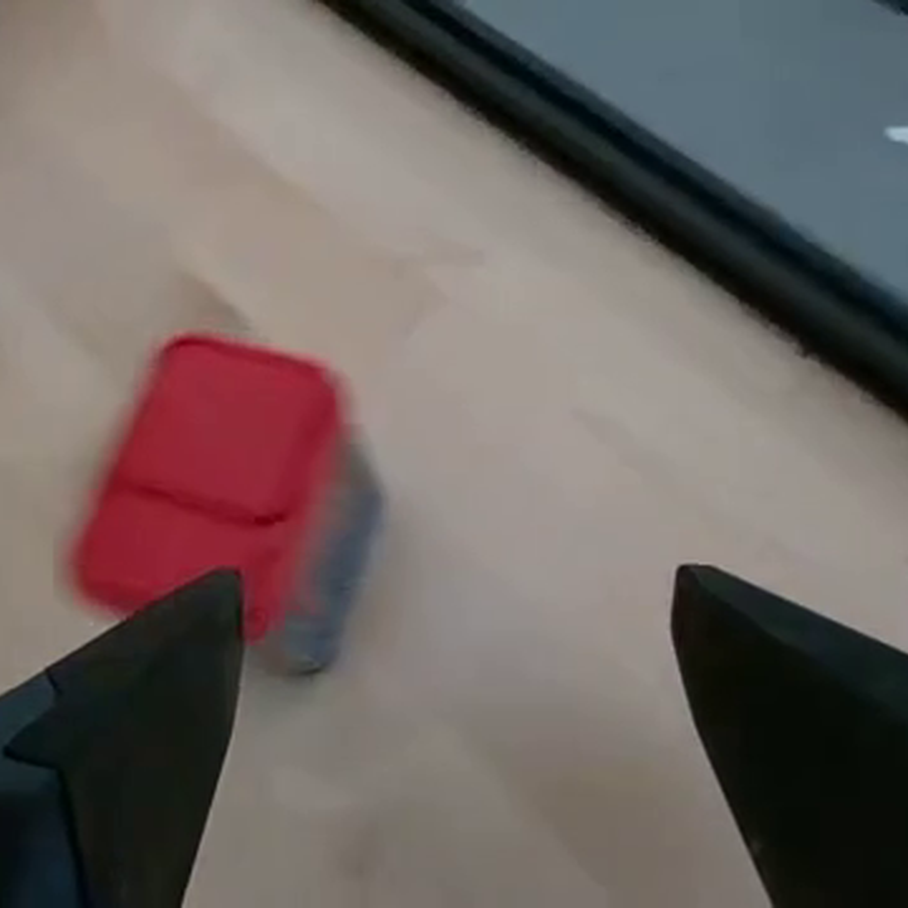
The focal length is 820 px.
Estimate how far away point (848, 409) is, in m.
0.241
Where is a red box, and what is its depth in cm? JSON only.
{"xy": [228, 462], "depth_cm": 17.2}
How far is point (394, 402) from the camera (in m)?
0.260
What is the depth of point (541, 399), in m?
0.254
